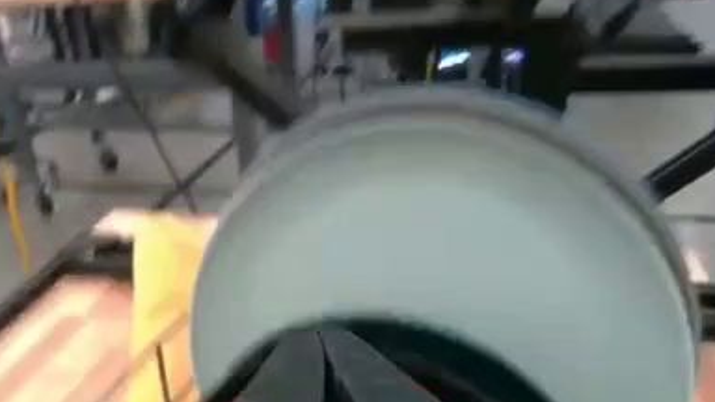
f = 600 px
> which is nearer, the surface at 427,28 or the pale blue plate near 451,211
pale blue plate near 451,211
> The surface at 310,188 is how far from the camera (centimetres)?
32
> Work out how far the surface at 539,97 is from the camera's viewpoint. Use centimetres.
109
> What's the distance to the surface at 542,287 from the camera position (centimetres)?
28
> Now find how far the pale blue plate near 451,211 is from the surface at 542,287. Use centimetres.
5
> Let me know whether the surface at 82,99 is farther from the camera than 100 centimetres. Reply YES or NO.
YES
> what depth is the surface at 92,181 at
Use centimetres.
314
